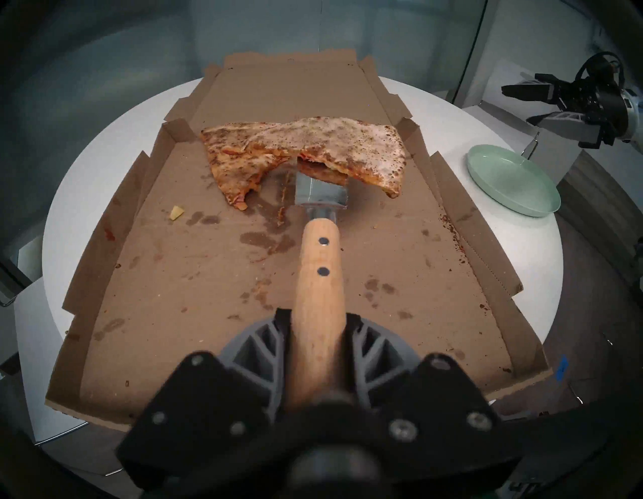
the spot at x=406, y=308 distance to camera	24 centimeters.
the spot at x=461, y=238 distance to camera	30 centimeters.
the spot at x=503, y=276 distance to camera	24 centimeters.
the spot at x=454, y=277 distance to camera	27 centimeters.
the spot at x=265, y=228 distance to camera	29 centimeters.
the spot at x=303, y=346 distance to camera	10 centimeters.
